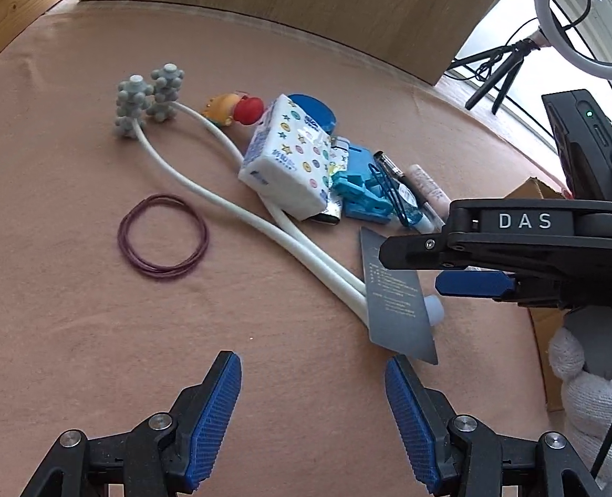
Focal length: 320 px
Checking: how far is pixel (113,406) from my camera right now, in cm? 12.0 centimetres
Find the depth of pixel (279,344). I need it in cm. 17.0 centimetres
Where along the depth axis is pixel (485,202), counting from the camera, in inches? 4.4 inches
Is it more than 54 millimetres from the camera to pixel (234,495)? yes
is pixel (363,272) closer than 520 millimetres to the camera yes
